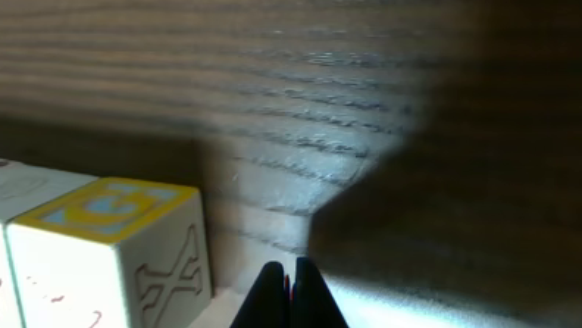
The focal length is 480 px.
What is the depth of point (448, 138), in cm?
8.5
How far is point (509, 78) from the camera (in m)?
0.079
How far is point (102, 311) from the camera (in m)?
0.091
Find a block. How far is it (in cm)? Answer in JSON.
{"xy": [110, 244], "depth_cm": 8.8}
